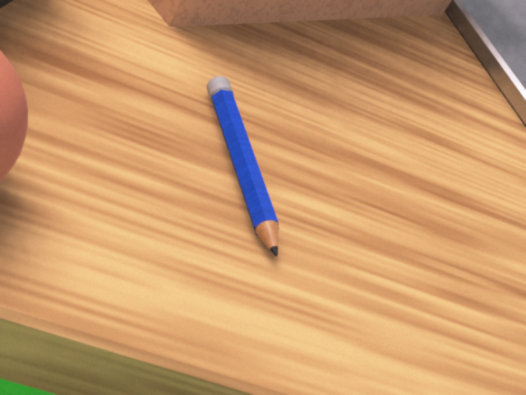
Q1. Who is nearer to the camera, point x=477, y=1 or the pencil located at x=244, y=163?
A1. The pencil located at x=244, y=163 is closer.

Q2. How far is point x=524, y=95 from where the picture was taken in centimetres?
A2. I'd estimate 42.1 cm.

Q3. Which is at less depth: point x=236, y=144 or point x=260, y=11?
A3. Point x=236, y=144 is the nearer one.

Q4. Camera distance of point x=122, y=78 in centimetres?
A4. 30.4 cm or so.

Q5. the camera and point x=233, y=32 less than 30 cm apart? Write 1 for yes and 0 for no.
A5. 0

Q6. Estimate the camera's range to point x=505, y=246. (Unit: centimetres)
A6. About 33.5 cm from the camera.

